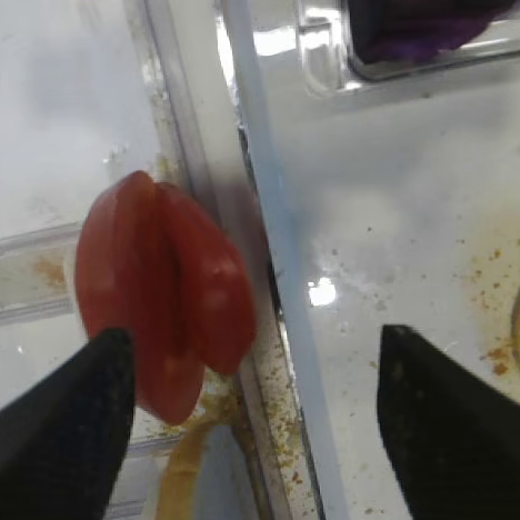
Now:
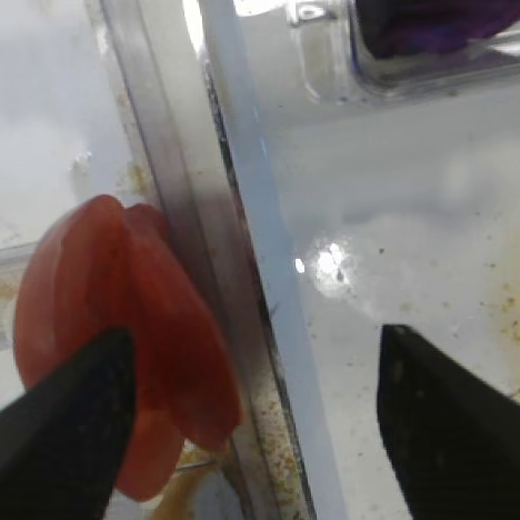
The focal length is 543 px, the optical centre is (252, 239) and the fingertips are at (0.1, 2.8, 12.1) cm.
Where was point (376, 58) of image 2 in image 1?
[365, 63]
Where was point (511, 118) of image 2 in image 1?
[475, 115]
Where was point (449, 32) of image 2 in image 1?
[423, 44]
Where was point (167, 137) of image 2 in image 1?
[191, 131]
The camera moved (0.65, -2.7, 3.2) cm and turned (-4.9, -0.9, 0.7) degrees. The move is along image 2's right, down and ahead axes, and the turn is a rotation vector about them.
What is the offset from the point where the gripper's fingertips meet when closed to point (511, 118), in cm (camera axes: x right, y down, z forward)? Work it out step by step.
In image 1: (475, 115)
Lens distortion: small
With the camera's turn undone = (475, 115) rotated by (4.9, 0.9, -0.7) degrees = (489, 61)
Shift in y = 61 - 118 = -57 px
Pixels from centre = 61 - 239 = -178 px
Depth = (focal length × move down - pixels from centre × move ahead) / shift = (543 × (-2.7) - (-178) × 3.2) / (-57) = (-1466.1 - (-569.6)) / (-57) = -896.5 / (-57) = 15.7 cm
Right of the camera = (x - centre x) × depth / focal length = (511 - 252) × 15.7 / 543 = 7.5 cm
Down from the camera = (y - centre y) × depth / focal length = (118 - 239) × 15.7 / 543 = -3.5 cm
From the fingertips = (right, down, depth) - fingertips = (7.5, -3.5, 15.7) - (0.1, 2.8, 12.1) = (7.4, -6.3, 3.6) cm
If I closed now, would that point be between the fingertips? no
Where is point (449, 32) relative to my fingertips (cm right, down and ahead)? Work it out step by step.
In image 1: (423, 44)
Lens distortion: small
With the camera's turn undone = (423, 44) rotated by (4.9, 0.9, -0.7) degrees = (436, -14)
Shift in y = -14 - 32 = -46 px
Pixels from centre = -14 - 239 = -253 px
Depth = (focal length × move down - pixels from centre × move ahead) / shift = (543 × (-2.7) - (-253) × 3.2) / (-46) = (-1466.1 - (-809.6)) / (-46) = -656.5 / (-46) = 14.3 cm
Right of the camera = (x - centre x) × depth / focal length = (449 - 252) × 14.3 / 543 = 5.2 cm
Down from the camera = (y - centre y) × depth / focal length = (32 - 239) × 14.3 / 543 = -5.5 cm
From the fingertips = (right, down, depth) - fingertips = (5.2, -5.5, 14.3) - (0.1, 2.8, 12.1) = (5.1, -8.3, 2.2) cm
If I closed now, would that point be between the fingertips? no
